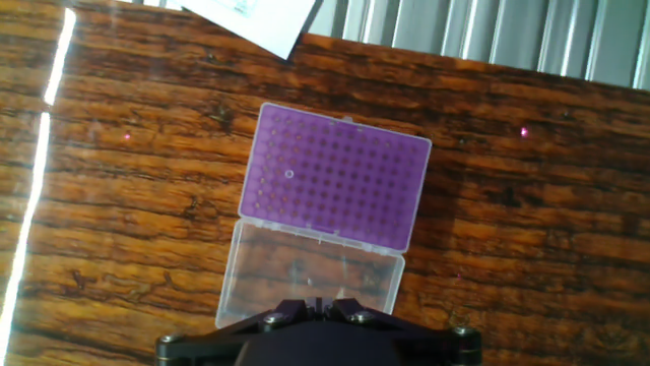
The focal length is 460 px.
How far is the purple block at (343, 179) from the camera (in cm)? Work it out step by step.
Actual span ≈ 12.1 cm
Endpoints: (249, 158), (419, 196)
Span in the image = sqrt((419 - 249)^2 + (196 - 158)^2) = 174 px
Distance = focal length * actual span / span in the image = 460 * 12.1 / 174 = 32.0 cm
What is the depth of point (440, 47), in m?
0.36
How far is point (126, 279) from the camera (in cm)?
36.6
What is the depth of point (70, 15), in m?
0.36
